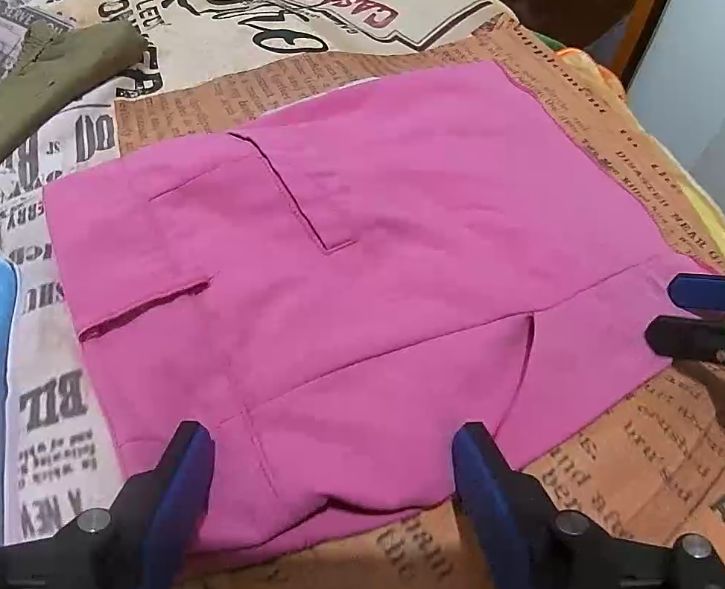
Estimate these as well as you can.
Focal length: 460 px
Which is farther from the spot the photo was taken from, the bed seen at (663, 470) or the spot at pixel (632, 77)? the spot at pixel (632, 77)
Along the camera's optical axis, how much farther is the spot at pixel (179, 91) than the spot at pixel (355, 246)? 5.3 in
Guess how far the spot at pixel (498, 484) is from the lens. 3.5 in
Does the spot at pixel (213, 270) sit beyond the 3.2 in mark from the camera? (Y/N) Y
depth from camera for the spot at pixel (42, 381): 5.1 in
